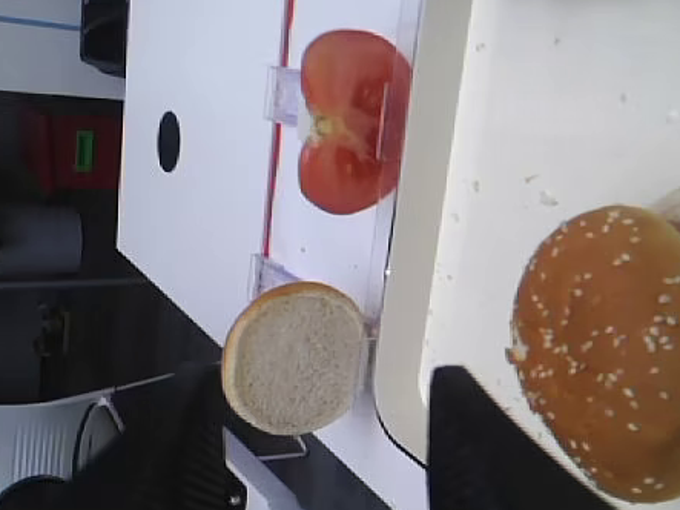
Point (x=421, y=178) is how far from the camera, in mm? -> That's 378 mm.
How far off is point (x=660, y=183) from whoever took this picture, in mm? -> The depth is 283 mm.
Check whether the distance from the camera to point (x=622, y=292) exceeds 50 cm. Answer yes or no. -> No
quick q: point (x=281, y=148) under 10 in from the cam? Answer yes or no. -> No
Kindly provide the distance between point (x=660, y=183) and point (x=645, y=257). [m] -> Around 0.07 m, point to point.
